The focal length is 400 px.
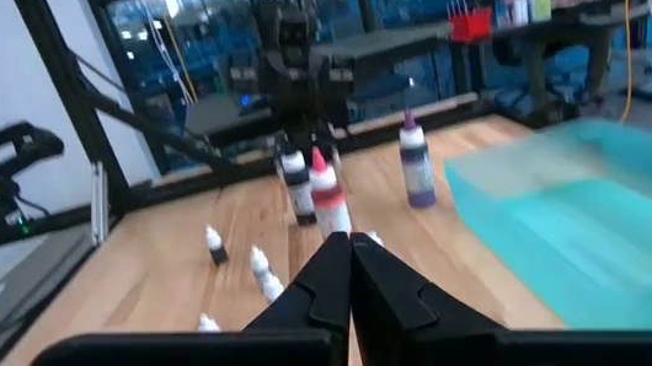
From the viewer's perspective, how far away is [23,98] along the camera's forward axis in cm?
233.4

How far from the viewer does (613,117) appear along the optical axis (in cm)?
272.1

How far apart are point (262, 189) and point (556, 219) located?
0.454 metres

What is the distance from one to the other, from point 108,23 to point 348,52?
2.691 m

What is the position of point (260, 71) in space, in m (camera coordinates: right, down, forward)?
(-0.090, -0.152, 0.537)

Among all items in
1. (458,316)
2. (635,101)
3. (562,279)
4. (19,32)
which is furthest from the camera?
(635,101)

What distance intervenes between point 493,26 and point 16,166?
92.46 inches

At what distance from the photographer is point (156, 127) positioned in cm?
72.6

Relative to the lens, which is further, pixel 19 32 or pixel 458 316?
pixel 19 32

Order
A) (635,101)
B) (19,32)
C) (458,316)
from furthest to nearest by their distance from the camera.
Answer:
1. (635,101)
2. (19,32)
3. (458,316)

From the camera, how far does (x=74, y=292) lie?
51.4cm

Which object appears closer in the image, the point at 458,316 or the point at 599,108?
the point at 458,316

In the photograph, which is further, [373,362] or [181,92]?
[181,92]

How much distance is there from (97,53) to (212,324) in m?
3.239

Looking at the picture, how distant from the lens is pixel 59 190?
279.5 cm

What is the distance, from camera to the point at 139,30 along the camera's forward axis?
302.8 centimetres

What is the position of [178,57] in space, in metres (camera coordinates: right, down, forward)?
(-1.178, -1.009, 3.123)

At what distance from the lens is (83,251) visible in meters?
0.643

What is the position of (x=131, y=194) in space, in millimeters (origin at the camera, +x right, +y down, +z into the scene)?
(-379, 23, 757)

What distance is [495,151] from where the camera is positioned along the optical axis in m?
0.442

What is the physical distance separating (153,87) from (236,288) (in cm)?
319.2

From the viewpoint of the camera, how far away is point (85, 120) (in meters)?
0.690

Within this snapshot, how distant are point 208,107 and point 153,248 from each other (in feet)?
2.720
